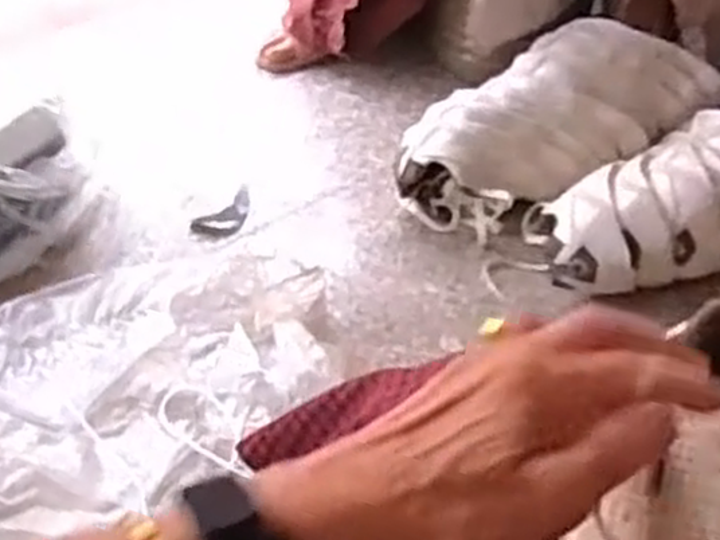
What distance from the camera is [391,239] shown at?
1.276 m

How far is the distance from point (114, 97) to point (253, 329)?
17.50 inches

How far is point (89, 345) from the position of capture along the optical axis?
1052mm

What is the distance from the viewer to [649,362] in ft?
1.251

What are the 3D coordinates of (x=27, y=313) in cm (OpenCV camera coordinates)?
(-36.7, 4.9, 107.5)

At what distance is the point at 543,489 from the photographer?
0.349 m

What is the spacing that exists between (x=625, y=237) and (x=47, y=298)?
2.027ft

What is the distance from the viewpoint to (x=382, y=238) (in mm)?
1280

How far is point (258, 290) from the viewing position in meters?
1.165

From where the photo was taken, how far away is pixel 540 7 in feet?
4.769

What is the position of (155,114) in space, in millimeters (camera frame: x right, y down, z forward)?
(-282, -212, 1359)

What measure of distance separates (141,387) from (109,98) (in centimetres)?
48.7

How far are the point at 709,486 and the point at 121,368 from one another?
0.702m

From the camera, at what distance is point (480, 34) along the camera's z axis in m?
1.438

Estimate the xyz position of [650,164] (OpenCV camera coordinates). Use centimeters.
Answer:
(29.7, -11.7, 122.3)

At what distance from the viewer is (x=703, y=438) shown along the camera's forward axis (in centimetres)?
44.5
